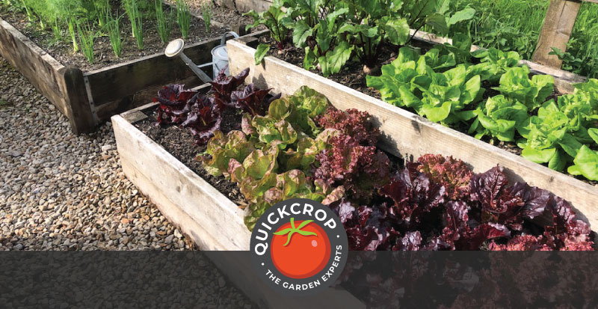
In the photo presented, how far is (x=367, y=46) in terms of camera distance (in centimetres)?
315

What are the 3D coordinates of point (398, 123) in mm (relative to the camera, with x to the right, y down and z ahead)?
(548, -168, 2658)

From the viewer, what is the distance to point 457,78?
2576 millimetres

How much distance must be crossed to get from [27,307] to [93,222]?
67 centimetres

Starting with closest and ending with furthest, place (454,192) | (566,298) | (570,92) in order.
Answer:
(566,298) < (454,192) < (570,92)

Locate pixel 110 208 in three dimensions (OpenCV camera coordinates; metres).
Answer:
(-1.20, 0.34, 3.08)

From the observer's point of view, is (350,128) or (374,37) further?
(374,37)

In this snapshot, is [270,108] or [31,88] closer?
[270,108]

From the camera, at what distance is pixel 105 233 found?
2877mm

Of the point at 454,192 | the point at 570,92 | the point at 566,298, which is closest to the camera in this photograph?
the point at 566,298

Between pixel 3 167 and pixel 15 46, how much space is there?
5.08 feet

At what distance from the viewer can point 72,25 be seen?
4.11 meters

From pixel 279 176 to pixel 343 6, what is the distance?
1.38m

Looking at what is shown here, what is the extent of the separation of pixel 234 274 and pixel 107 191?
1.25 meters

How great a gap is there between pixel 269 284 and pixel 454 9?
9.74ft

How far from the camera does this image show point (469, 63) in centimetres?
292

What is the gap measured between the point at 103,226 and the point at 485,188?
2.18 metres

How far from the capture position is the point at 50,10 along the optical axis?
13.9 ft

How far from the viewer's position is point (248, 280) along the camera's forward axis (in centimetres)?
235

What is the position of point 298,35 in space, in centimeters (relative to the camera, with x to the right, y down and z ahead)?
(0, -71, 288)

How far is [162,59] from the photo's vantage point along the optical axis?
3.92 metres

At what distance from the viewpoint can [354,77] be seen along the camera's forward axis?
3.16 metres
